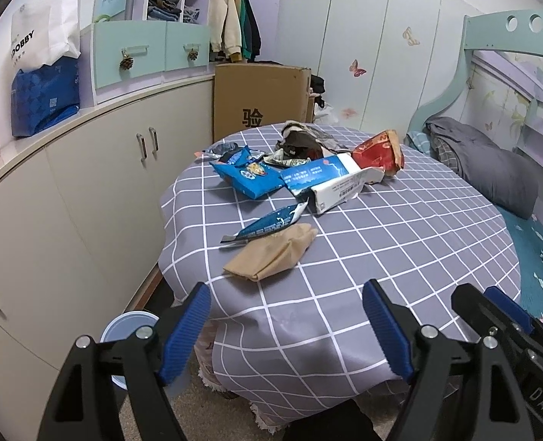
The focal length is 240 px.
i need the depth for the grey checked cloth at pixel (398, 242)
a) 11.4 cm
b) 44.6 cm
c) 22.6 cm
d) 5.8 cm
c)
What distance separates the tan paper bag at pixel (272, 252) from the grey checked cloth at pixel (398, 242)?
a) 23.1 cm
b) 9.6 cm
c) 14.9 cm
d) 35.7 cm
c)
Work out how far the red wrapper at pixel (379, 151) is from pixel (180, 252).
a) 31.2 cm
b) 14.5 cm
a)
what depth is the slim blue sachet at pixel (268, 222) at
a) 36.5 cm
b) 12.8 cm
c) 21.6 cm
c)
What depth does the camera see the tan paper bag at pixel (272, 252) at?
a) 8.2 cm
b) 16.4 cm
b)
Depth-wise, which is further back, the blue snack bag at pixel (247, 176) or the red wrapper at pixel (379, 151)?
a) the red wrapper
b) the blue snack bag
a)
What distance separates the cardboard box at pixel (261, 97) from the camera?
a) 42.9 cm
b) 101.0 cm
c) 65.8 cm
b)
